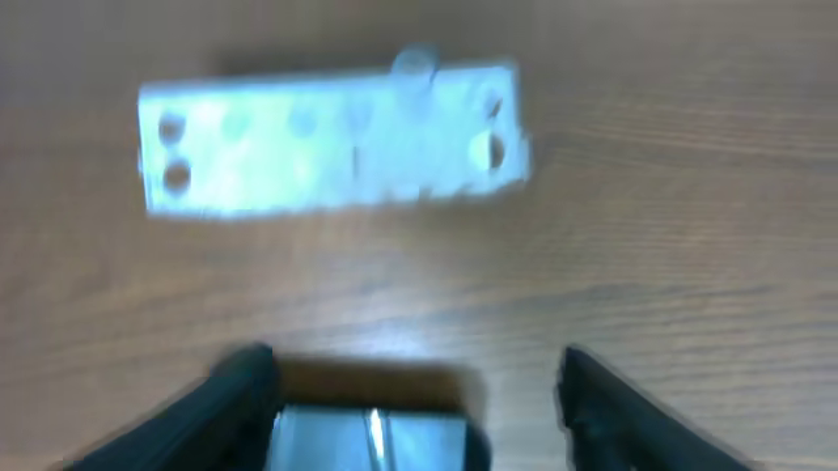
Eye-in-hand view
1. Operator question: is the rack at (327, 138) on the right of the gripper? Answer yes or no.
No
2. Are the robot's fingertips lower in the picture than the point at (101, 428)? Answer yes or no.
No
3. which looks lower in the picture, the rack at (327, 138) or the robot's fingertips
The robot's fingertips
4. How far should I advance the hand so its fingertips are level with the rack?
~0.130 metres
